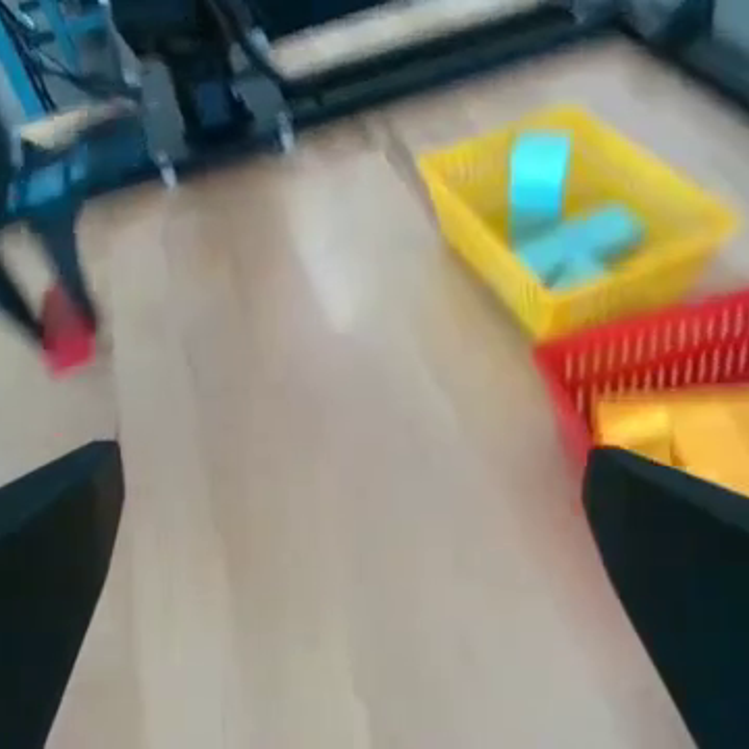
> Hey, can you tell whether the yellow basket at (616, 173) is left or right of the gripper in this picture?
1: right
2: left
1
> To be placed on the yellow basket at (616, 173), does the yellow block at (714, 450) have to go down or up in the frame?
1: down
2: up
2
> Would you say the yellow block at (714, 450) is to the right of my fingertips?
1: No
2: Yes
2
